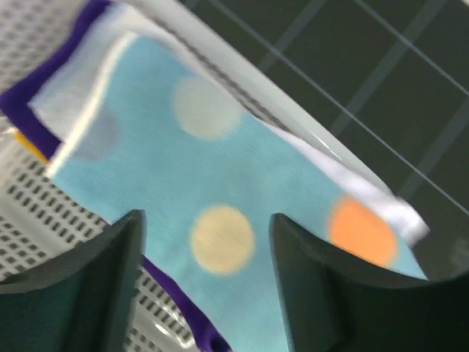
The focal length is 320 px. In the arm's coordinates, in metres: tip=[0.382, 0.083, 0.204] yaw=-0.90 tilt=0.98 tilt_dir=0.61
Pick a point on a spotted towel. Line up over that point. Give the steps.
Spotted towel: pixel (222, 205)
Spot straight below the gripper: (200, 220)
Offset right in the picture ≈ 0.014 m
Offset up in the picture ≈ 0.009 m
Picture right, in the arm's axes = (cos(yaw), sin(yaw)) = (cos(-0.90), sin(-0.90)) = (0.622, -0.783)
Picture up, in the arm's axes = (-sin(yaw), cos(yaw)) = (0.783, 0.622)
Move = offset right · picture right + offset up · picture up = 0.014 · (0.622, -0.783) + 0.009 · (0.783, 0.622) = (0.016, -0.005) m
Goal = tip + move = (0.382, 0.083) + (0.016, -0.005) = (0.398, 0.078) m
Distance to move = √(0.016² + (-0.005)²) = 0.017 m
Lined up before moving (within 0.02 m)? 0.017 < 0.02, so yes
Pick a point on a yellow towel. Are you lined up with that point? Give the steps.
Yellow towel: pixel (29, 143)
Spot straight below the gripper: (200, 220)
Offset right in the picture ≈ -0.151 m
Offset up in the picture ≈ 0.067 m
Picture right, in the arm's axes = (cos(yaw), sin(yaw)) = (cos(-0.90), sin(-0.90)) = (0.622, -0.783)
Picture up, in the arm's axes = (-sin(yaw), cos(yaw)) = (0.783, 0.622)
Move = offset right · picture right + offset up · picture up = -0.151 · (0.622, -0.783) + 0.067 · (0.783, 0.622) = (-0.041, 0.160) m
Goal = tip + move = (0.382, 0.083) + (-0.041, 0.160) = (0.341, 0.243) m
Distance to move = √((-0.041)² + 0.160²) = 0.165 m
Lined up (within 0.02 m)? 0.165 ≥ 0.02, so no
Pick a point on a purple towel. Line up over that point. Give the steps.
Purple towel: pixel (16, 106)
Spot straight below the gripper: (200, 220)
Offset right in the picture ≈ -0.146 m
Offset up in the picture ≈ 0.090 m
Picture right, in the arm's axes = (cos(yaw), sin(yaw)) = (cos(-0.90), sin(-0.90)) = (0.622, -0.783)
Picture up, in the arm's axes = (-sin(yaw), cos(yaw)) = (0.783, 0.622)
Move = offset right · picture right + offset up · picture up = -0.146 · (0.622, -0.783) + 0.090 · (0.783, 0.622) = (-0.020, 0.170) m
Goal = tip + move = (0.382, 0.083) + (-0.020, 0.170) = (0.362, 0.253) m
Distance to move = √((-0.020)² + 0.170²) = 0.171 m
Lined up before moving (within 0.02 m)? 0.171 ≥ 0.02, so no
